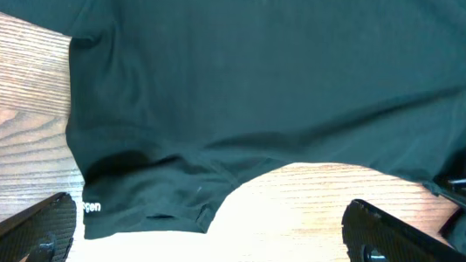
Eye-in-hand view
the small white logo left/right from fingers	4.6 inches to the left.
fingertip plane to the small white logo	5.3 inches.
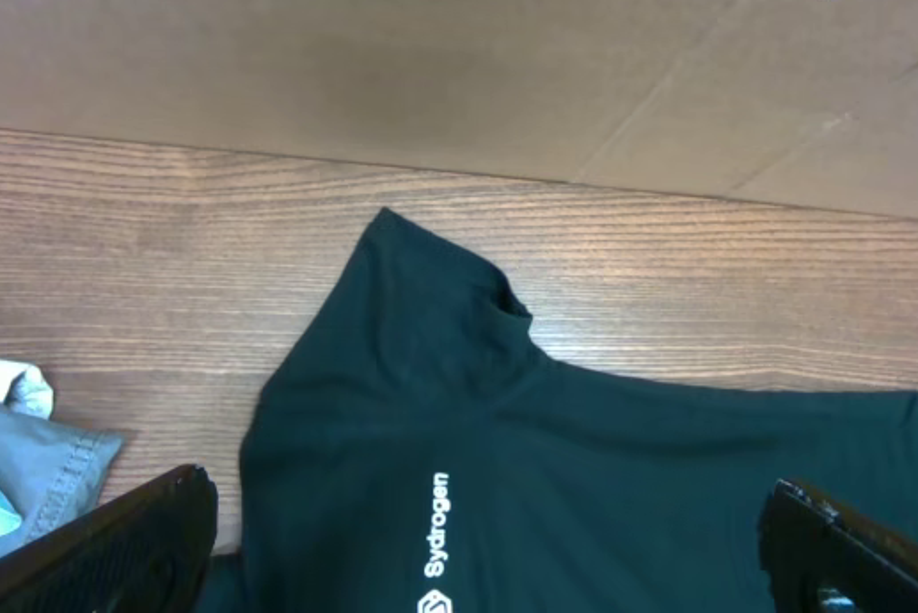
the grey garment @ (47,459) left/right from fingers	9.4 inches to the left.
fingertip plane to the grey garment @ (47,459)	6.4 inches.
